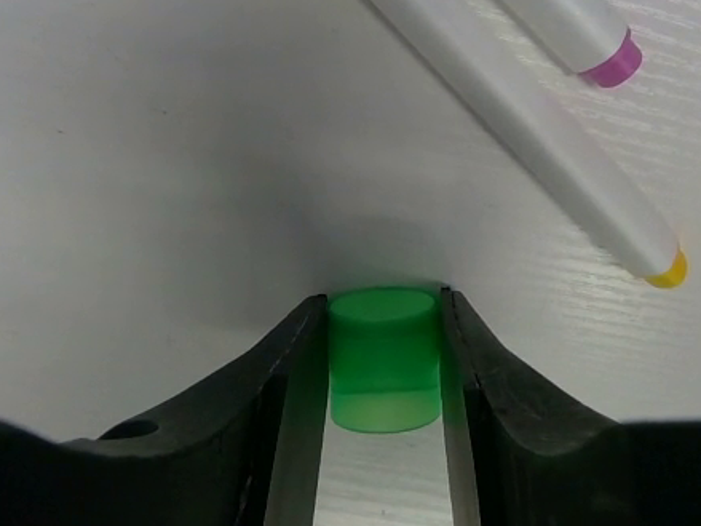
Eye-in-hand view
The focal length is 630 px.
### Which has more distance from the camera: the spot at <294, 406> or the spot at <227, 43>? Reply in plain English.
The spot at <227, 43> is the more distant one.

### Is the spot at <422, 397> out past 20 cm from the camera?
No

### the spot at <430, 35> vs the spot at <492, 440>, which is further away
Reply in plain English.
The spot at <430, 35> lies farther out.

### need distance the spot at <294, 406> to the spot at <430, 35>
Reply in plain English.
Roughly 7.2 cm in a straight line.

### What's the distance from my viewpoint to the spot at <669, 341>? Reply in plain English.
The spot at <669, 341> sits about 14.9 cm away.

